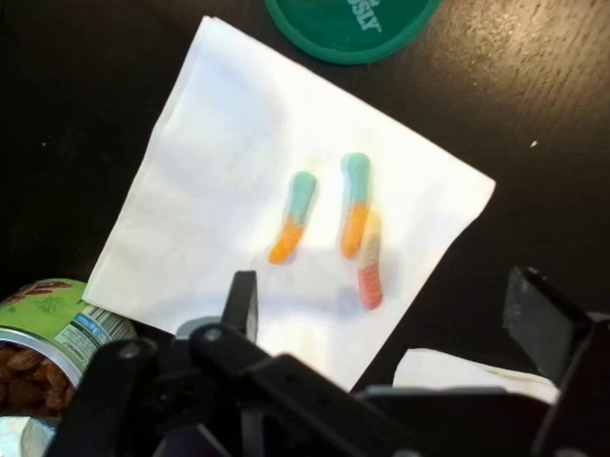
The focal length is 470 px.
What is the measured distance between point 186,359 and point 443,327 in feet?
0.630

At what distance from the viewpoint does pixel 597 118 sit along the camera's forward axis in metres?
0.233

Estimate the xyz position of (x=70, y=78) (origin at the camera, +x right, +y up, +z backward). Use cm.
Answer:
(-12.1, 7.8, -23.9)

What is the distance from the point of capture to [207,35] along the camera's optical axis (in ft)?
0.749

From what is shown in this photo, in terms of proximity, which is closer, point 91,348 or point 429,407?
point 429,407

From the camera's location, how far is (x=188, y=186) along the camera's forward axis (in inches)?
9.83

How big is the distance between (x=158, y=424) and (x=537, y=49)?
0.228 metres

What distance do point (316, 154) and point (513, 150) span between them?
0.100 m

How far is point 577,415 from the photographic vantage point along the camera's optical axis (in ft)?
0.259

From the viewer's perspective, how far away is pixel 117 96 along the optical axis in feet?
0.789

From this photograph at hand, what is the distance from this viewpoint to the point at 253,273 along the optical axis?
0.151m

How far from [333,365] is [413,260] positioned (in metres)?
0.080

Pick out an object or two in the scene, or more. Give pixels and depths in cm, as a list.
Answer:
- white serviette (192, 209): 25.3 cm

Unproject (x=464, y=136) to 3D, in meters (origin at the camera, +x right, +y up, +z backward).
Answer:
(0.080, 0.047, -0.237)

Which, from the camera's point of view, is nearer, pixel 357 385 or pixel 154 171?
pixel 154 171

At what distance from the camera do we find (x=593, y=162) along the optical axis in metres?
0.239

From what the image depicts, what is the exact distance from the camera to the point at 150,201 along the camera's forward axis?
0.830 ft

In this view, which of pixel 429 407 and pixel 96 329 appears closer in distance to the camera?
pixel 429 407
